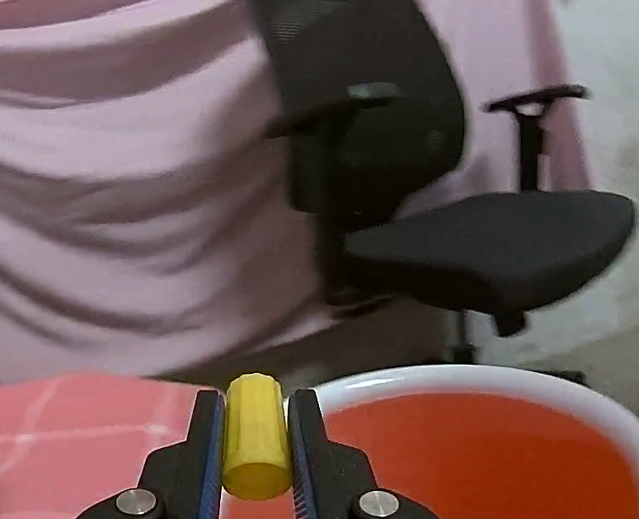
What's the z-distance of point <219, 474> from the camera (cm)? 9.3 centimeters
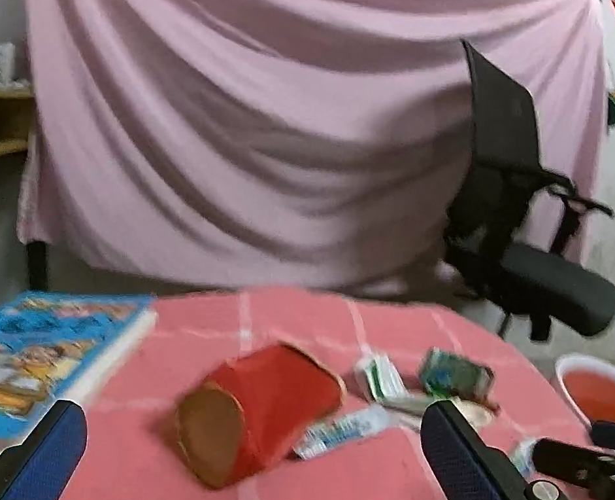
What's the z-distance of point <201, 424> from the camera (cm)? 16.9 centimeters
